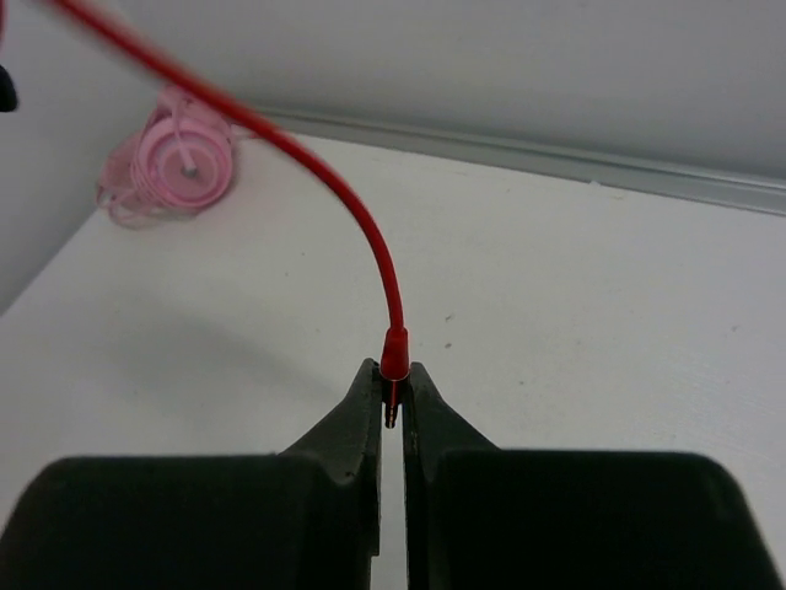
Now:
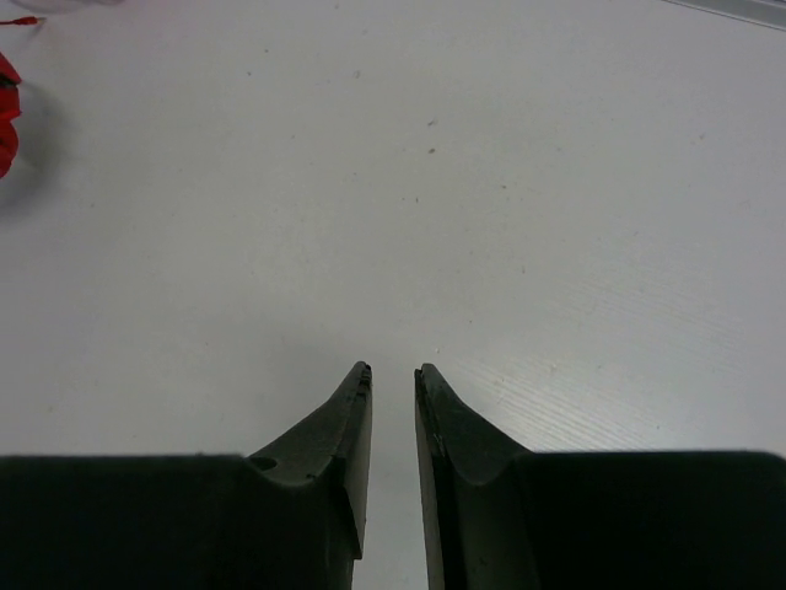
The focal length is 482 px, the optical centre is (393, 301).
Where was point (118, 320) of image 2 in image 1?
hidden
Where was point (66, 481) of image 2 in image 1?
on the gripper
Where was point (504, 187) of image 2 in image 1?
[522, 384]
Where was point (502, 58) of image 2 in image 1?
[518, 255]
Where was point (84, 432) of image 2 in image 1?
out of view
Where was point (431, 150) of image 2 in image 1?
[448, 345]
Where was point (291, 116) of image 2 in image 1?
[318, 312]
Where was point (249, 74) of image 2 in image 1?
[286, 274]
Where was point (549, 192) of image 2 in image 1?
[571, 389]
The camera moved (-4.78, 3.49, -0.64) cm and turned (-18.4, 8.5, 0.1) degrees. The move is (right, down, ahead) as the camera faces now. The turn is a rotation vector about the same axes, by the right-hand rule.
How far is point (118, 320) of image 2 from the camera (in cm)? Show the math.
In image 1: hidden, so can't triangulate
Depth by eye ≈ 42.4 cm
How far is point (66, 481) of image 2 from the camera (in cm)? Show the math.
In image 1: it moves with the camera, so can't triangulate
Depth by eye ≈ 3.2 cm
